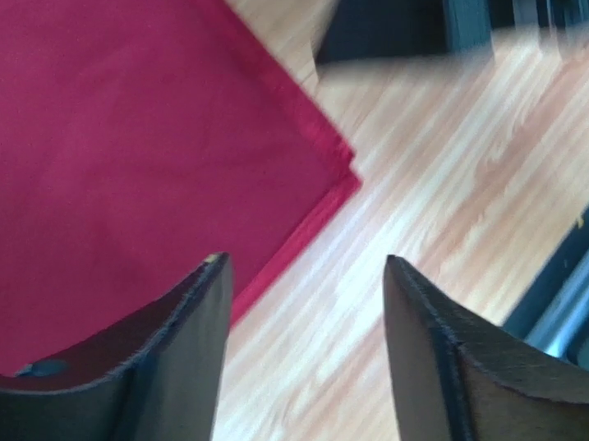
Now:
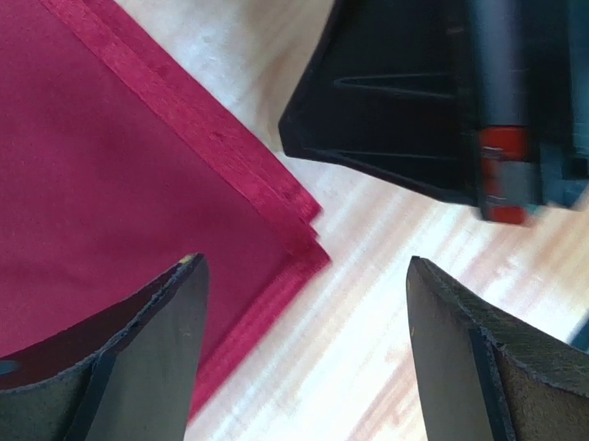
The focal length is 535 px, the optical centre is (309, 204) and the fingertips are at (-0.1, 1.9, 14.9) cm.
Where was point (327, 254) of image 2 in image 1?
[362, 180]
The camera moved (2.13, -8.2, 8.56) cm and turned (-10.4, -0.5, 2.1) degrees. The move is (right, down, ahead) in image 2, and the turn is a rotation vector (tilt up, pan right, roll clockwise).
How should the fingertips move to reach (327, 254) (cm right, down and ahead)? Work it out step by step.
Match in image 1: (362, 180)
Lens distortion: small
Without the rotation = (362, 180) rotated by (10.4, 0.5, -2.1) degrees = (365, 79)
Disparity in y = 79 − 254 = -175 px
Pixels from centre = 79 − 204 = -125 px
Depth = (focal length × move down − pixels from centre × move ahead) / disparity = (535 × (-8.2) − (-125) × 8.56) / (-175) = (-4387 − (-1070)) / (-175) = -3317 / (-175) = 19.0 cm
Right of the camera = (x − centre x) × depth / focal length = (327 − 309) × 19.0 / 535 = 0.6 cm
Down from the camera = (y − centre y) × depth / focal length = (254 − 204) × 19.0 / 535 = 1.8 cm
Offset = (right, down, depth) − fingertips = (0.6, 1.8, 19.0) − (-0.1, 1.9, 14.9) = (0.7, -0.1, 4.1) cm
Between the fingers? no
